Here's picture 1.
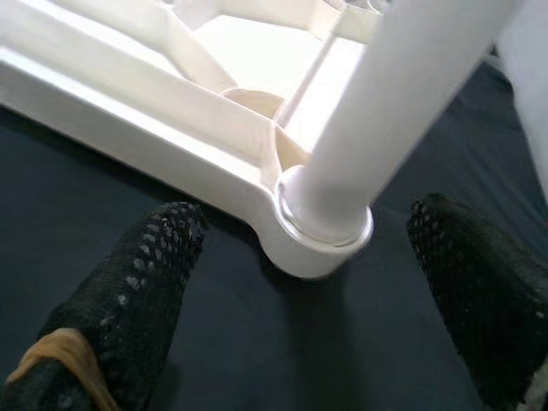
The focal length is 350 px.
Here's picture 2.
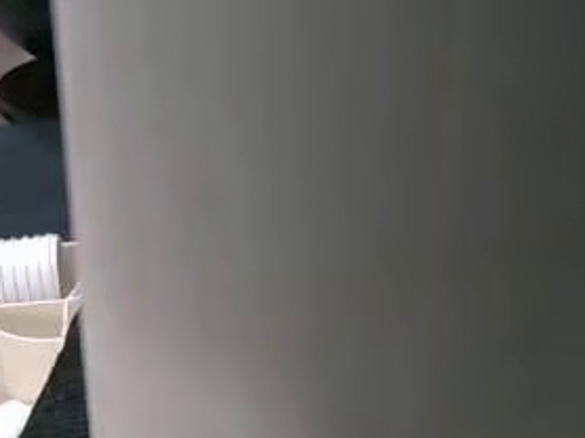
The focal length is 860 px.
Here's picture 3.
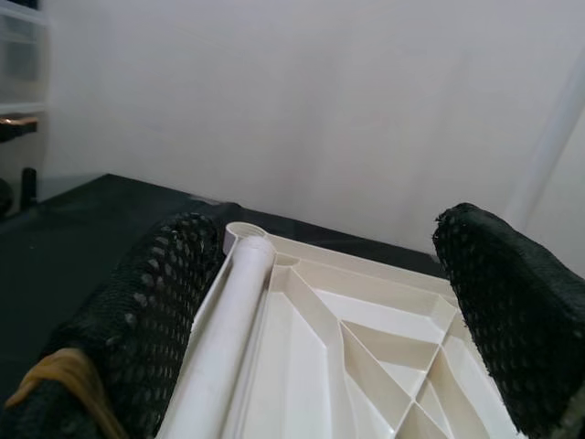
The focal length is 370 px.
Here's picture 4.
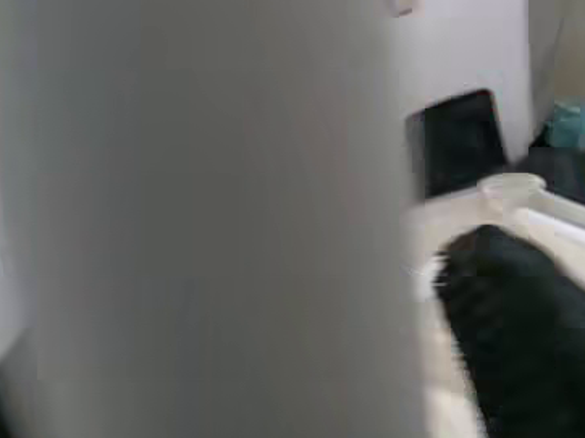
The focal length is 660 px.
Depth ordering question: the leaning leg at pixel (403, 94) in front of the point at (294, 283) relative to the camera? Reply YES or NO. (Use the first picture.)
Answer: YES
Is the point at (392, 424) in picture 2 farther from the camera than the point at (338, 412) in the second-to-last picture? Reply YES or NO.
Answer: NO
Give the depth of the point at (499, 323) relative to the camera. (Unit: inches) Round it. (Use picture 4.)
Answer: 3
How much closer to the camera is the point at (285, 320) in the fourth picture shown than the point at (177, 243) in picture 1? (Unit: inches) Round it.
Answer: 1
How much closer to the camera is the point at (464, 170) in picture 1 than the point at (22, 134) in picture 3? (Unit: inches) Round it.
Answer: 8
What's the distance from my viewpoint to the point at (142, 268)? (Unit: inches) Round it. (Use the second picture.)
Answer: 2
